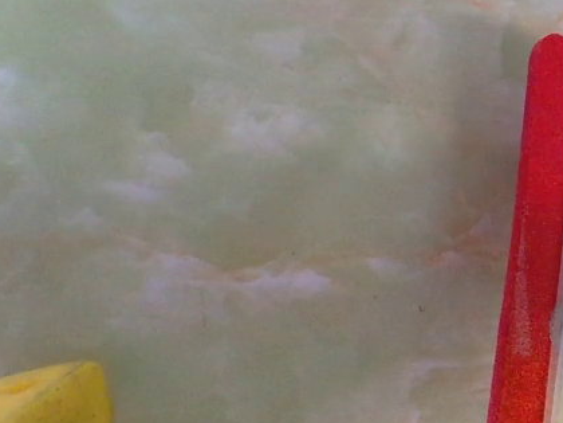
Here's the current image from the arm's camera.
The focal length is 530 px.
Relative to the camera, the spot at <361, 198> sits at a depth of 10.8 centimeters.
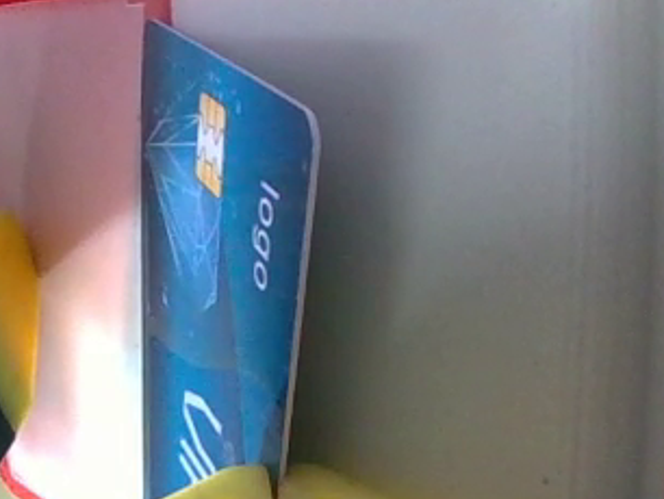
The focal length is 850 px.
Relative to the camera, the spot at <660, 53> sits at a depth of 7.1 centimeters.
